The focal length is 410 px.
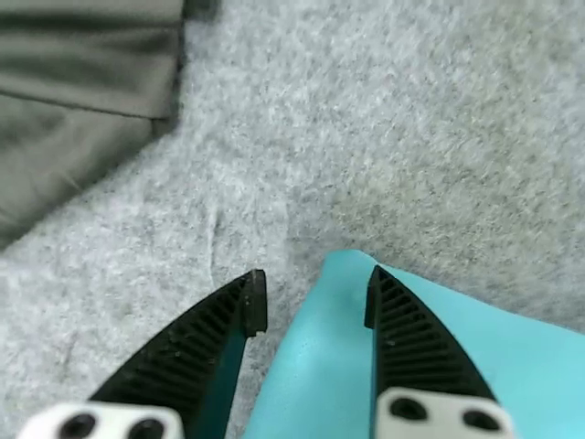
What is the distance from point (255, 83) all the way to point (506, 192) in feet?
0.307

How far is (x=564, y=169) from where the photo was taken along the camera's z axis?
14.4 cm

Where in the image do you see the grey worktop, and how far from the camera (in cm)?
(411, 120), 13.5 cm

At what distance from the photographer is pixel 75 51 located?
0.381 ft

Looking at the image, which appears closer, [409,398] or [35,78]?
[409,398]

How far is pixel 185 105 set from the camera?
0.129 m

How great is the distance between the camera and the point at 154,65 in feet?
0.393

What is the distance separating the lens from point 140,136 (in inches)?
4.86

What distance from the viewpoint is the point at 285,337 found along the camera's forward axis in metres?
0.151

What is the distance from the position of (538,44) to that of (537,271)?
0.260 ft

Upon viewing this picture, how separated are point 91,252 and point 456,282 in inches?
5.06

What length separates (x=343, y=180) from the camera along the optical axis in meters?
0.139

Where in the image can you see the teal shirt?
(520, 365)

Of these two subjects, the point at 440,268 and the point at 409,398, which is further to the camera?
the point at 440,268

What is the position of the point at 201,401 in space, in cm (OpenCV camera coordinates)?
(-1.5, 3.5, 7.8)

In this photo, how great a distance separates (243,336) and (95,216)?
0.064 meters

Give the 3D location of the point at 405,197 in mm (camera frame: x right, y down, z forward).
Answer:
(42, -6, 142)

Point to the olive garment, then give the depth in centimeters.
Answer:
(73, 111), 12.3 centimeters

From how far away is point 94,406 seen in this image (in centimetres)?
7.4

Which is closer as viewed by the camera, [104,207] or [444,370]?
[444,370]
